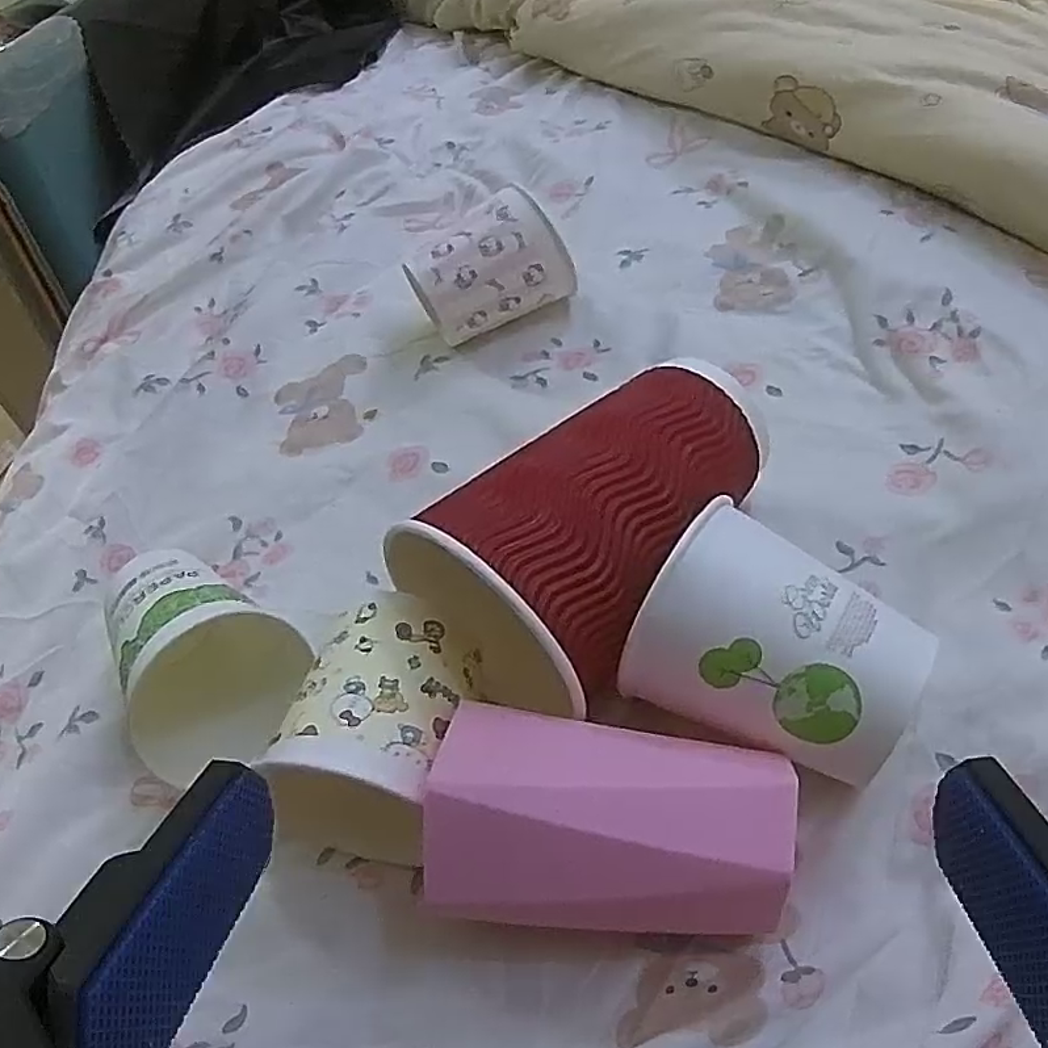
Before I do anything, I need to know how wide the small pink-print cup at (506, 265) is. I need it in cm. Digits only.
7.5
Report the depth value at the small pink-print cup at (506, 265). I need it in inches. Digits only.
14.9
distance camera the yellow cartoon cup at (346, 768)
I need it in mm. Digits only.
204
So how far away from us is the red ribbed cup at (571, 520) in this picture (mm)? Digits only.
238
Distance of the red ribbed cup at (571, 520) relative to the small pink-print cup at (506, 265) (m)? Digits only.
0.194
